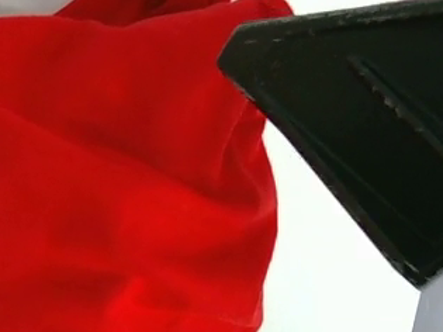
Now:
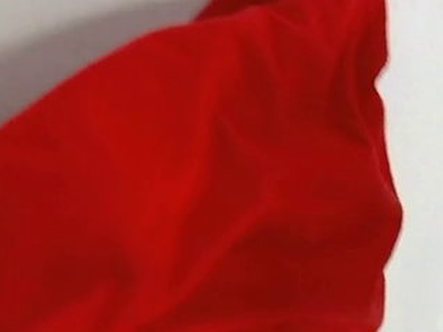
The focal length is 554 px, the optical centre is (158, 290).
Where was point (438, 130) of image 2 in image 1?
hidden
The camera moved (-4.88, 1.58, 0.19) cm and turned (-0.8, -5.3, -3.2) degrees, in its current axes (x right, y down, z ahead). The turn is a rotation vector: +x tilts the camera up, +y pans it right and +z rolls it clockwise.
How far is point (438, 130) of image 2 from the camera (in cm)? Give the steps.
Same point in image 1: hidden, so can't triangulate
Depth ~ 36.4 cm
